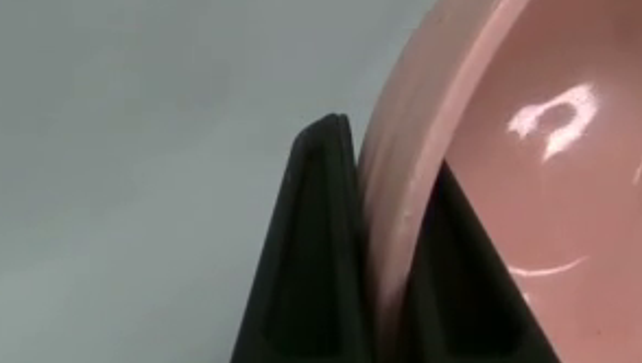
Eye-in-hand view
The camera sees the surface at (x=271, y=49) at a depth of 23cm.
From the lens, the surface at (x=424, y=287) is about 9cm away.
The surface at (x=536, y=62) appears at a camera distance of 14cm.
Of the surface at (x=426, y=348) and the surface at (x=129, y=340), the more remote from the camera is the surface at (x=129, y=340).
The surface at (x=86, y=92) has a depth from the camera of 20cm.
The distance between the lens and the surface at (x=27, y=171) is 21cm.
Straight-line distance, the surface at (x=86, y=92) to the surface at (x=129, y=340): 17cm.
